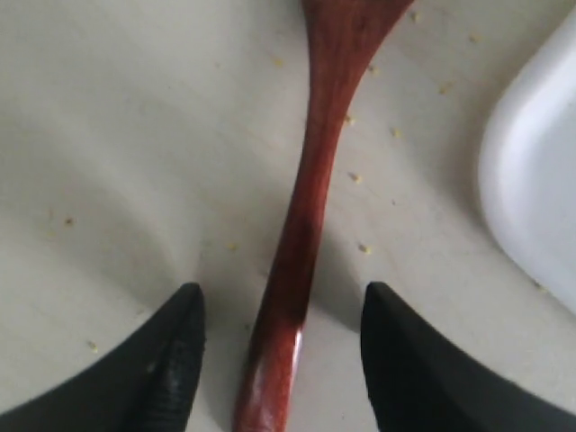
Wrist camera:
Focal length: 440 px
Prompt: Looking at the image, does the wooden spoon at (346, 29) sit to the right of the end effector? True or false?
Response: True.

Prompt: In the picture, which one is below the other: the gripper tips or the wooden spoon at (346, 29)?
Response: The gripper tips.

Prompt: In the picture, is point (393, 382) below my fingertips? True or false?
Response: True.

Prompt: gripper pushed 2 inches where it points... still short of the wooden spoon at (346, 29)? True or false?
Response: False.

